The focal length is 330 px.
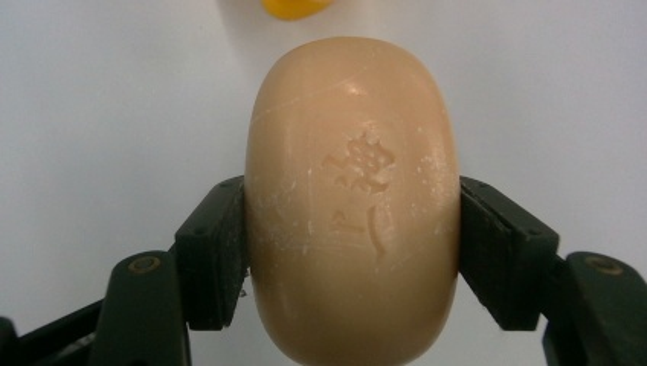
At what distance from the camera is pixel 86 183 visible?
0.156 m

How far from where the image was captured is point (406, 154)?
0.228ft

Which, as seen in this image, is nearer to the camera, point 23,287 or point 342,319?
point 342,319

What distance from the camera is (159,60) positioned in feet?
0.538

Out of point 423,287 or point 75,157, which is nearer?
point 423,287

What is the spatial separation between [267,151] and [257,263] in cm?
2.6

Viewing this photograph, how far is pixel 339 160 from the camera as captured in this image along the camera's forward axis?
0.068 metres

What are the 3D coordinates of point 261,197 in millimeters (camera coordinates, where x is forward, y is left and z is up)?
(73, 13, -3)

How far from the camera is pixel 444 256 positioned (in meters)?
0.074

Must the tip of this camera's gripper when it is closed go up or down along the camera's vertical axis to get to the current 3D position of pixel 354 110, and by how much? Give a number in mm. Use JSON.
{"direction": "up", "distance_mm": 22}

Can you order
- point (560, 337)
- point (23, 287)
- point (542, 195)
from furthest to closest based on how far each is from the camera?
1. point (542, 195)
2. point (23, 287)
3. point (560, 337)

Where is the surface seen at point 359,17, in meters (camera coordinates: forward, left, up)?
(0.178, -0.020, 0.089)

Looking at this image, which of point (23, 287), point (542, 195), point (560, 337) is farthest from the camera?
point (542, 195)

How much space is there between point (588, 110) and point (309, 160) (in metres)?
0.201

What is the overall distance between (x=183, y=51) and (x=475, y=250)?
160 millimetres

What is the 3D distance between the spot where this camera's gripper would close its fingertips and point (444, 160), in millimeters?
45

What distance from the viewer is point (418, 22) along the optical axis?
0.596ft

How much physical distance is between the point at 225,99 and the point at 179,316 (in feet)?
0.436

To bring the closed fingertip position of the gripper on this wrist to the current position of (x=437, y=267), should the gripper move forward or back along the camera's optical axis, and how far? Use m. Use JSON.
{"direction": "back", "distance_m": 0.040}

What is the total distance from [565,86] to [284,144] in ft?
0.642

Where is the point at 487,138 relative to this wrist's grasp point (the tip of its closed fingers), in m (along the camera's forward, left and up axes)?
(0.068, -0.081, 0.031)

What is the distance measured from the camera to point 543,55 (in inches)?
7.44

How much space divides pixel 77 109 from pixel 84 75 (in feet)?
0.056

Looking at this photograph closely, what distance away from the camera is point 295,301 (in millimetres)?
71

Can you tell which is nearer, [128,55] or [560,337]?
[560,337]

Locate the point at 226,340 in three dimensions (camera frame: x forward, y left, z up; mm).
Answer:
(158, 46, -76)

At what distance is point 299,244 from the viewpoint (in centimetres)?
6.9
